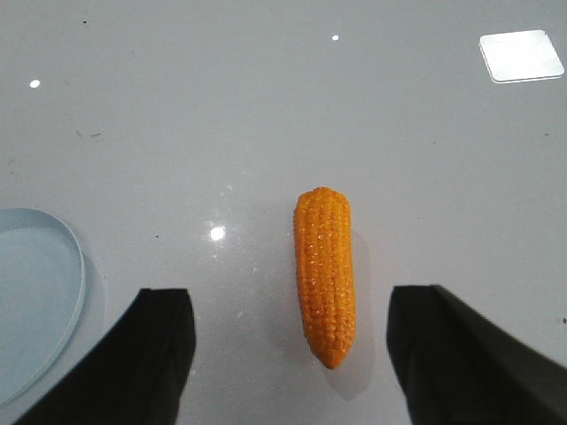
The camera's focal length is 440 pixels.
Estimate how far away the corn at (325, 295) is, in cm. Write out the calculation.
Real span ≈ 13.6 cm
Opposite edges: (320, 188), (330, 368)
Apparent span = √((330 - 320)² + (368 - 188)²) = 180 px
Depth = focal length × real span / apparent span = 440 × 13.6 / 180 = 33.2 cm
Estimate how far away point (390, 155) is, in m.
0.415
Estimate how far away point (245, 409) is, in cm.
31.0
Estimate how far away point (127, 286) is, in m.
0.374
